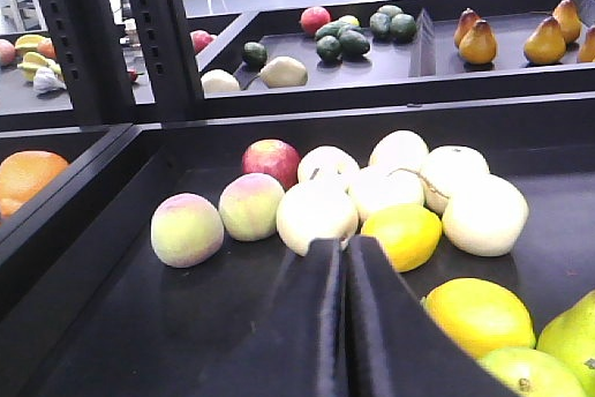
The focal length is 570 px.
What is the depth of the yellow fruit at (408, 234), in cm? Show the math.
Physical span ≈ 6.5 cm
Opposite edges: (384, 208), (429, 257)
Apparent span = √((429 - 384)² + (257 - 208)²) = 67 px
Depth = focal length · physical span / apparent span = 570 · 6.5 / 67 = 55.3 cm
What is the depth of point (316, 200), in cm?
58.5
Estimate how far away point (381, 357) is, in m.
0.07
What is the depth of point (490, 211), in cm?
54.6
